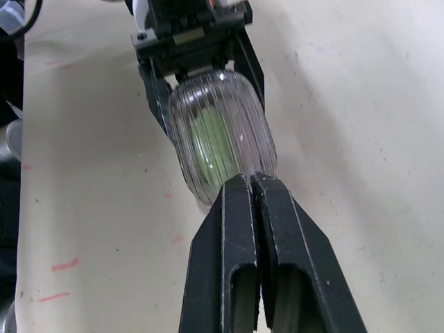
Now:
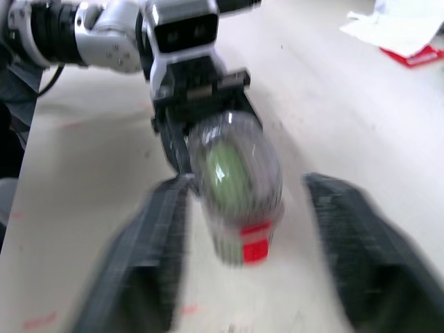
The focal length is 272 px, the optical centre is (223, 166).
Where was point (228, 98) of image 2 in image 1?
[226, 38]
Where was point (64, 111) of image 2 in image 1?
[55, 49]
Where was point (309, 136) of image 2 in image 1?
[327, 69]
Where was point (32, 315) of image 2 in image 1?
[57, 261]
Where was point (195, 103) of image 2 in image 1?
[188, 46]
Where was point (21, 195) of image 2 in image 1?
[28, 148]
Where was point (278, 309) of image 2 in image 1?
hidden
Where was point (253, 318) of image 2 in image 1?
hidden
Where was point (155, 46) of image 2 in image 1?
out of view
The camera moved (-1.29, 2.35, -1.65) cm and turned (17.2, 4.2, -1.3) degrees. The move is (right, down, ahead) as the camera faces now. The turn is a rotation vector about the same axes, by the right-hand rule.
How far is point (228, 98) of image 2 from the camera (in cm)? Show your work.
Match in image 1: (226, 38)
Lens distortion: small
Corrected for the turn = (226, 38) rotated by (-17.2, -4.2, 1.3) degrees = (208, 128)
Shift in y = 128 - 98 = 30 px
Pixels from centre = 128 - 166 = -38 px
Depth = (focal length * move down - pixels from centre * move ahead) / shift = (272 * 2.35 - (-38) * (-1.65)) / 30 = (639.2 - 62.7) / 30 = 576.5 / 30 = 19.2 cm
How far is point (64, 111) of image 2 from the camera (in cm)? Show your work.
Match in image 1: (55, 49)
Lens distortion: small
Corrected for the turn = (55, 49) rotated by (-17.2, -4.2, 1.3) degrees = (43, 130)
Shift in x = 43 - 64 = -21 px
Pixels from centre = 43 - 223 = -180 px
Depth = (focal length * move right - pixels from centre * move ahead) / shift = (272 * (-1.29) - (-180) * (-1.65)) / (-21) = (-350.88 - 297) / (-21) = -647.88 / (-21) = 30.9 cm
